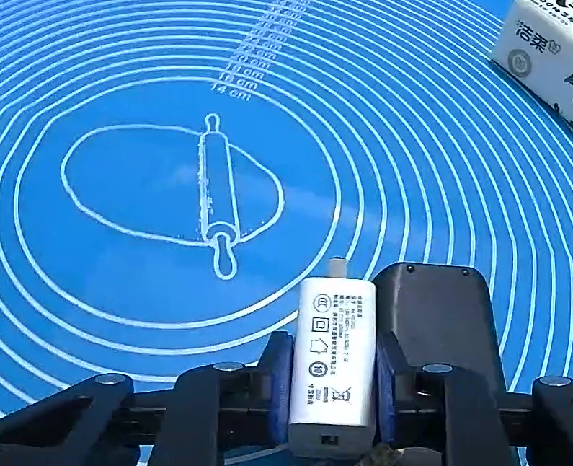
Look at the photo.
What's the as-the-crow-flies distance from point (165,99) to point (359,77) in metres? 0.106 meters.
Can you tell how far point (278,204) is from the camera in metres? 0.223 meters.
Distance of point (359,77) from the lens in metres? 0.286 meters.
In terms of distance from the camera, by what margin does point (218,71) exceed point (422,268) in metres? 0.081 meters.
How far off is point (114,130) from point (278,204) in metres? 0.086 meters.
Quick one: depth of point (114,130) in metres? 0.238 meters.
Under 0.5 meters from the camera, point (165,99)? Yes.
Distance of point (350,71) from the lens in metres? 0.288 meters.
